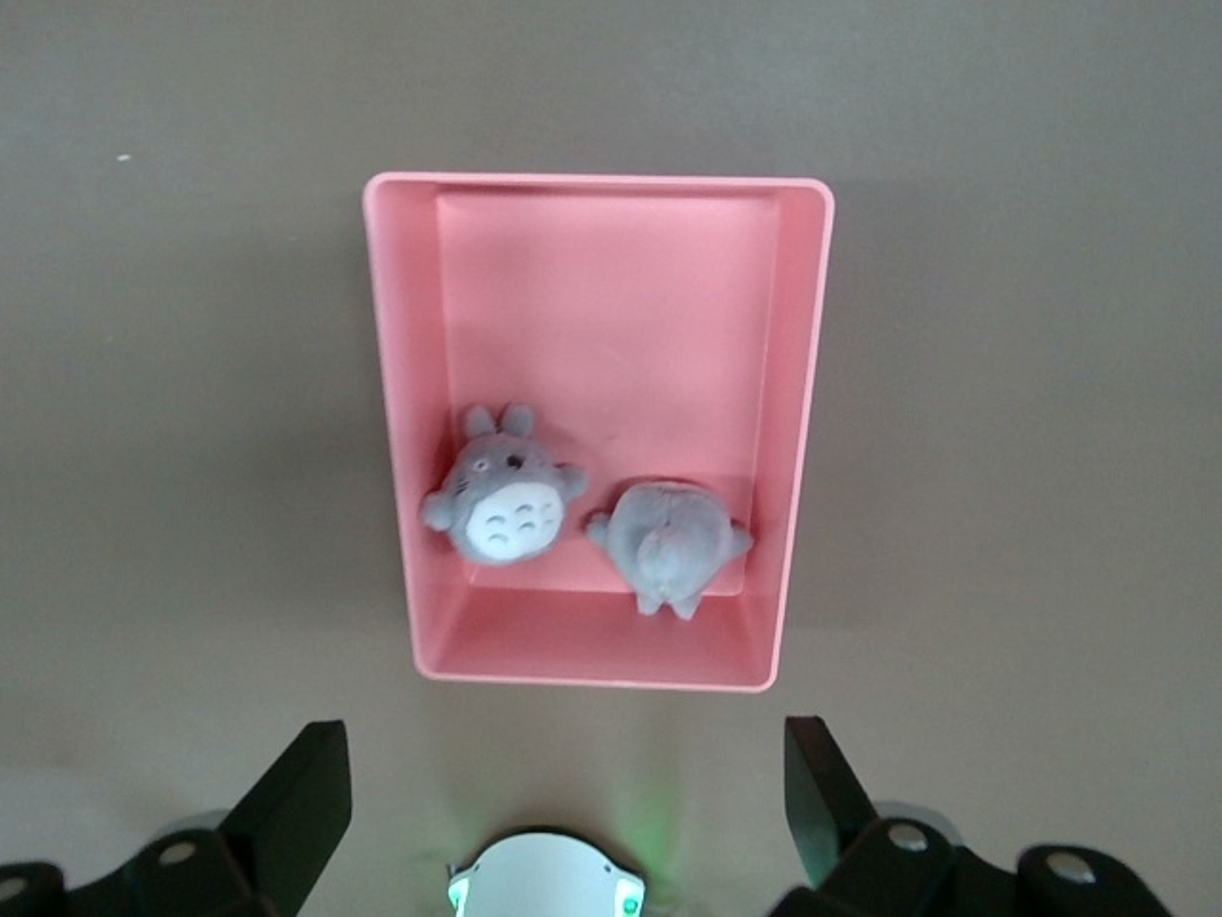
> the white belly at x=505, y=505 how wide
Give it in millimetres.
Roughly 65 mm
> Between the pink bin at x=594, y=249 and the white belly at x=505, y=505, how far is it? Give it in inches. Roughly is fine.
Roughly 7 in
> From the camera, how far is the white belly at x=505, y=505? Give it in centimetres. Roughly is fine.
Roughly 48 cm
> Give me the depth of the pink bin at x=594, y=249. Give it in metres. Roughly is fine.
Roughly 0.48 m
